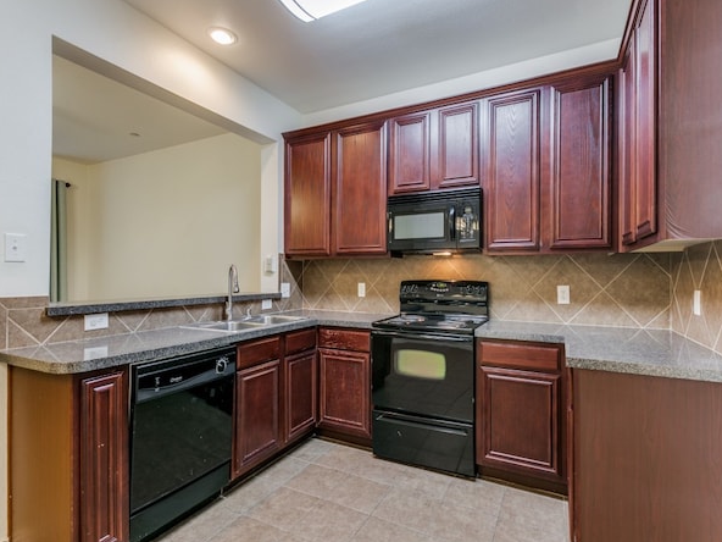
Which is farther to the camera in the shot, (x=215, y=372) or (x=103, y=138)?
(x=103, y=138)

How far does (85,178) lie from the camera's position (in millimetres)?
5467

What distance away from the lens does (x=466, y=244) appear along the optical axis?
8.22ft

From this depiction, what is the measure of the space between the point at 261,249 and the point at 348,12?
188 centimetres

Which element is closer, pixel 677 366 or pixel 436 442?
pixel 677 366

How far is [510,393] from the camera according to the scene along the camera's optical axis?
2202mm

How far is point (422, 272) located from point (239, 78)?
2.00 metres

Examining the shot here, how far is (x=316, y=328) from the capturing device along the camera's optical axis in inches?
112

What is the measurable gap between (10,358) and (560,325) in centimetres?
290

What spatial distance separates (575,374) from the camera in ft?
5.02

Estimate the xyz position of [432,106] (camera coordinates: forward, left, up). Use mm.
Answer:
(2661, -495, 1133)

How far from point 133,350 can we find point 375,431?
1576 millimetres

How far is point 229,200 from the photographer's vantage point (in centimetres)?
410

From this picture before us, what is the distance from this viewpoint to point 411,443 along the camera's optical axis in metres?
2.46

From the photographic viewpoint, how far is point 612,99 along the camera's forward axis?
2148 mm

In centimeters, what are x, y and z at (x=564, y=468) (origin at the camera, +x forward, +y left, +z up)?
(207, -111, -107)

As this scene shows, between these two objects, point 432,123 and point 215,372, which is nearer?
point 215,372

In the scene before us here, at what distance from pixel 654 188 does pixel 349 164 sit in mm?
2044

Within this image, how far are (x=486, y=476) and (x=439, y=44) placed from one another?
2.71 metres

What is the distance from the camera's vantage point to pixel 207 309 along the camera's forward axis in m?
2.64

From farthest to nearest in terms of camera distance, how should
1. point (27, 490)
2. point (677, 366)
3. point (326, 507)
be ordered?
point (326, 507) > point (27, 490) > point (677, 366)

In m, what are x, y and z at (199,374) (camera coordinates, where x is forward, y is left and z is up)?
(1.93, 0.80, -0.51)

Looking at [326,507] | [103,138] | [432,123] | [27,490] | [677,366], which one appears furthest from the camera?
[103,138]
